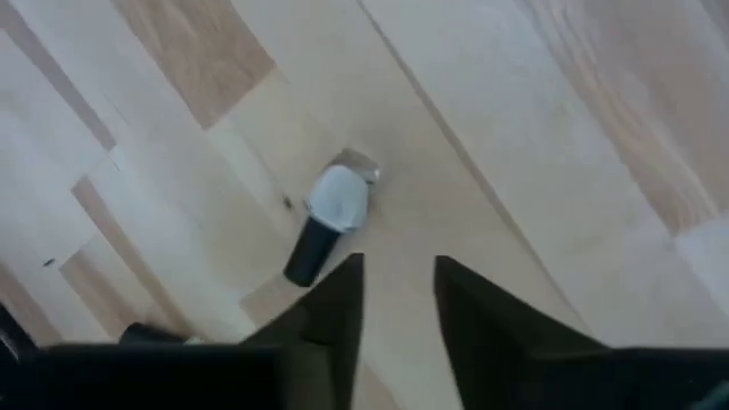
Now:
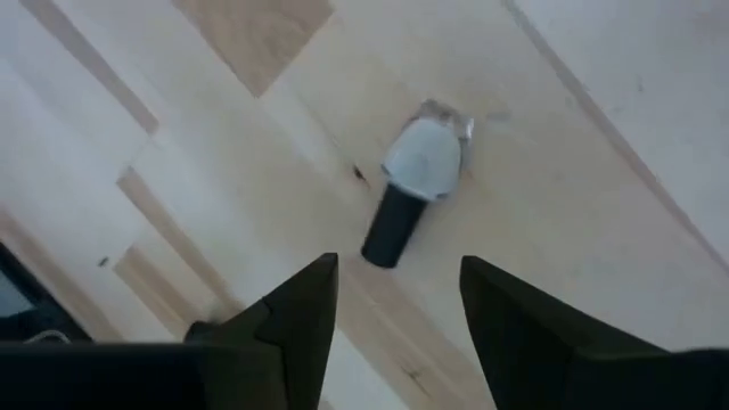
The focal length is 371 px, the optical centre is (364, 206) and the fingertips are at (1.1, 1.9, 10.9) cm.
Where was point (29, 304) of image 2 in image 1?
out of view
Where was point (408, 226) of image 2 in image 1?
[323, 252]
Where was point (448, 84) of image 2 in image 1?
[363, 137]
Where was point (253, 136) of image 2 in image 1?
[200, 162]
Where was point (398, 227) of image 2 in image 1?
[314, 252]
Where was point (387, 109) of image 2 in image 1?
[314, 152]
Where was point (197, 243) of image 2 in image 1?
[142, 251]
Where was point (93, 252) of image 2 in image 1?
[41, 252]
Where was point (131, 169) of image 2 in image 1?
[86, 179]
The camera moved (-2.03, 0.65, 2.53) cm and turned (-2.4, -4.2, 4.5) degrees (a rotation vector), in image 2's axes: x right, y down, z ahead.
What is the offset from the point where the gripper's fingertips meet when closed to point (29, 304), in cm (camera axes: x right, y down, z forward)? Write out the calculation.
Match in image 1: out of view, so can't triangulate
Estimated depth ≈ 21.5 cm
Right of the camera ≈ -19.7 cm
Down from the camera ≈ 5.8 cm
From the fingertips = (right, down, depth) - fingertips = (-19.7, 5.8, 21.5) - (1.1, 1.9, 10.9) = (-20.8, 3.9, 10.6) cm
Would the fingertips close on that exact spot? no
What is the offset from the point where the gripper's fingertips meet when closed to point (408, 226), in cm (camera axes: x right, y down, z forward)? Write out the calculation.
Match in image 1: (323, 252)
Lens distortion: small
Without the rotation = (323, 252) rotated by (2.4, 4.2, -4.5) degrees = (354, 238)
Parallax in x = 354 - 408 = -54 px
Pixels from centre = 354 - 364 = -10 px
Depth = (focal length * move right - pixels from centre * move ahead) / parallax = (371 * (-2.03) - (-10) * 2.53) / (-54) = (-753.13 - (-25.3)) / (-54) = -727.83 / (-54) = 13.5 cm
Right of the camera = (x - centre x) * depth / focal length = (408 - 364) * 13.5 / 371 = 1.6 cm
Down from the camera = (y - centre y) * depth / focal length = (226 - 206) * 13.5 / 371 = 0.7 cm
From the fingertips = (right, down, depth) - fingertips = (1.6, 0.7, 13.5) - (1.1, 1.9, 10.9) = (0.5, -1.2, 2.6) cm
Would the fingertips close on that exact spot? no
